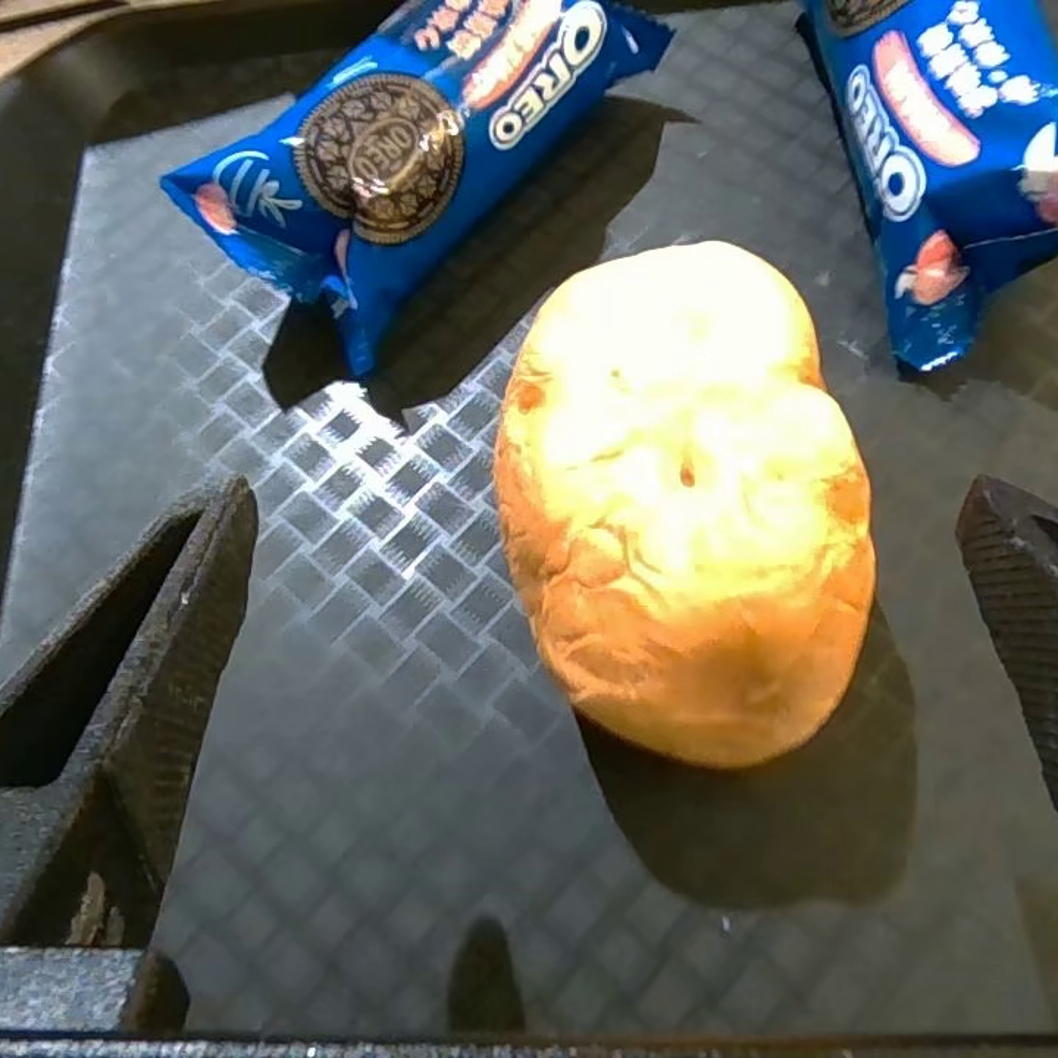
Input: Measured from the camera, what are the coordinates of the bread roll along x right, y up, z backward? Please use centimetres.
Output: (2.2, 0.5, -14.0)
